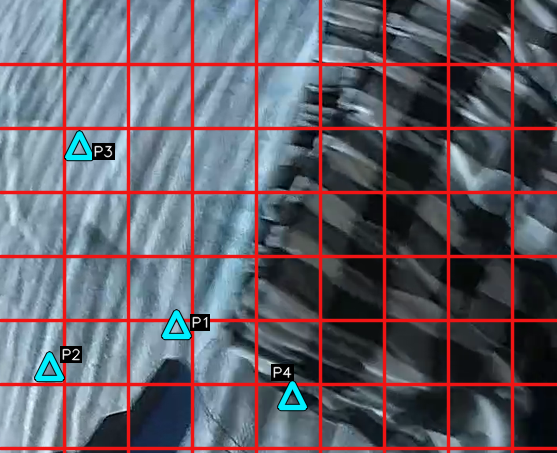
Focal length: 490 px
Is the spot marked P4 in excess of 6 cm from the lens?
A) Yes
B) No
A
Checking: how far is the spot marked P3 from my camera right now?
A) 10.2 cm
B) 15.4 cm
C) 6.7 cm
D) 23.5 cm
B
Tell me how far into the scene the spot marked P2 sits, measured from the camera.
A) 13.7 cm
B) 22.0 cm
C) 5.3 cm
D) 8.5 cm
A
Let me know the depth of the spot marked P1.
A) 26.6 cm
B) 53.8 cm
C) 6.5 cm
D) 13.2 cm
D
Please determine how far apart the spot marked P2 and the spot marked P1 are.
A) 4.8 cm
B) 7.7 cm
A
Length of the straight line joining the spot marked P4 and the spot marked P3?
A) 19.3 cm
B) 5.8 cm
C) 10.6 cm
C
